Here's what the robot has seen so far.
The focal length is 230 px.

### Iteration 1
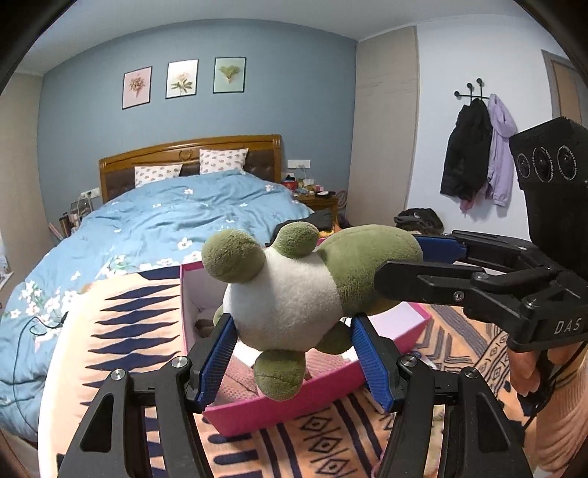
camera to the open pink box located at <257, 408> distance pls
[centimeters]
17.5 cm

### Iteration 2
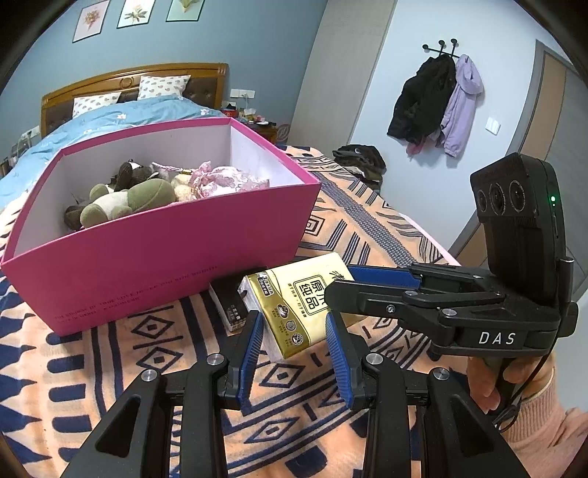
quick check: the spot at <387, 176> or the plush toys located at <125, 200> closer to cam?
the plush toys located at <125, 200>
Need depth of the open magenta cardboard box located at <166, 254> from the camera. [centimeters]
15.1 cm
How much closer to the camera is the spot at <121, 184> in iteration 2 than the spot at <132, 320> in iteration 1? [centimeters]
12.6 cm
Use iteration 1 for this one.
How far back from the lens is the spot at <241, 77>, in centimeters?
153.8 cm

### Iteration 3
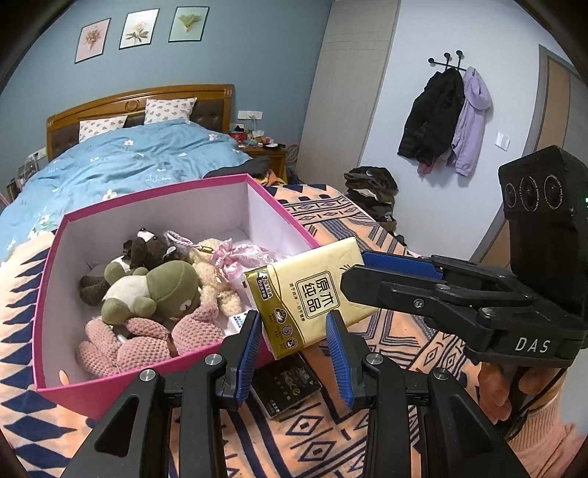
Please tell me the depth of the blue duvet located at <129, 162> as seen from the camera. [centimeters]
73.9 cm
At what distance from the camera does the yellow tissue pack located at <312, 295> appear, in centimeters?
12.8 cm
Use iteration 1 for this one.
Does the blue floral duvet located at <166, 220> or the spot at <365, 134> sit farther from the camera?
the spot at <365, 134>
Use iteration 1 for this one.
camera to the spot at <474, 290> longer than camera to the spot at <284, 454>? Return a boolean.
false
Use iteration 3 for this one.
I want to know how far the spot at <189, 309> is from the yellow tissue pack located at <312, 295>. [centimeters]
17.3 cm
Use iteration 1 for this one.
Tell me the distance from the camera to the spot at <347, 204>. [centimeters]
257.2 cm
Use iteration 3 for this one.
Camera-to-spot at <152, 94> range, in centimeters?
119.1 cm
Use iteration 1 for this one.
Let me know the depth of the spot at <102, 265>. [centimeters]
65.3 cm
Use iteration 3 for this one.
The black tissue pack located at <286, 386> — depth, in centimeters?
19.8 cm
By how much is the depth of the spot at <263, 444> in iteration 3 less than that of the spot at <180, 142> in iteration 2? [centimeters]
12.5 cm
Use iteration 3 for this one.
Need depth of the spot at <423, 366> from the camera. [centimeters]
25.4 cm
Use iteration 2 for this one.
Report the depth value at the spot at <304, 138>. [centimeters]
210.0 cm
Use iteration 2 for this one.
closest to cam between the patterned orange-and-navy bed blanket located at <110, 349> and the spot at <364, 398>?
the spot at <364, 398>
